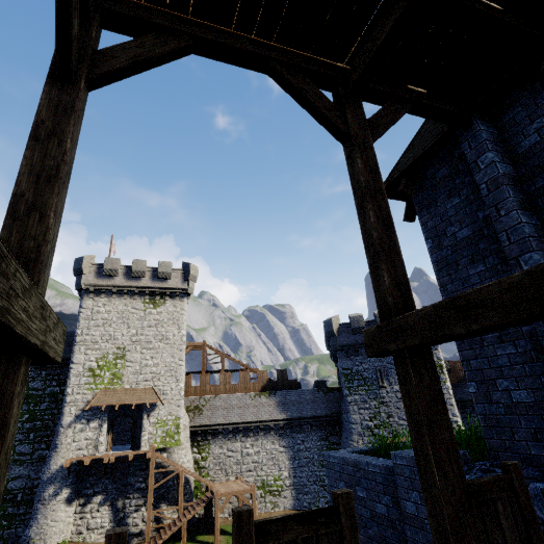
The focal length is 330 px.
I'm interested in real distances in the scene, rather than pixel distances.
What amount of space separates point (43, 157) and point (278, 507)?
36.3m

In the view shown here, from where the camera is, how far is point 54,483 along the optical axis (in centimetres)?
2553

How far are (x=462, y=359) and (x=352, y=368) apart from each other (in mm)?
28896

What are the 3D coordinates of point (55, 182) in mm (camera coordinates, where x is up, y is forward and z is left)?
(825, 2960, 1991)

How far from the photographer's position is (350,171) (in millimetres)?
4774

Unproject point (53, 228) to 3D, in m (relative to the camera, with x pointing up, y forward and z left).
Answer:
(0.39, 2.88, 1.94)

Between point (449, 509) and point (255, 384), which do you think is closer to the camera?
point (449, 509)

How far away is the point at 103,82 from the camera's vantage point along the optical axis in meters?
3.76

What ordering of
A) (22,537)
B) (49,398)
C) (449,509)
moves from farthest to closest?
(49,398) > (22,537) > (449,509)

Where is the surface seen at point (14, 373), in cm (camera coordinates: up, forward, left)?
(-71, 233, 182)

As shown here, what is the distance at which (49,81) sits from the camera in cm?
331

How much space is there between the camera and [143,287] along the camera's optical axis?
33.1 metres

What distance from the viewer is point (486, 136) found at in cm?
596

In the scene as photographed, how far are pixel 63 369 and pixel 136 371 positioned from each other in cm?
712

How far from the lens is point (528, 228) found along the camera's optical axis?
5299 millimetres

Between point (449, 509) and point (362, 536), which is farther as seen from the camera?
point (362, 536)

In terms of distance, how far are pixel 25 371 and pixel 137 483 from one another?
31.5m

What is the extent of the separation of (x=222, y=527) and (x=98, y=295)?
887 inches

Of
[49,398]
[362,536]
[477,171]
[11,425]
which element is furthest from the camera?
[49,398]

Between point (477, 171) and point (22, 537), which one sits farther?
point (22, 537)

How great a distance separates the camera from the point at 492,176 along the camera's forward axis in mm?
5778

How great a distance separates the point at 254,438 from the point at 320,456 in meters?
6.64

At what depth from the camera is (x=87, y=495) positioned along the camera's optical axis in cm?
2665
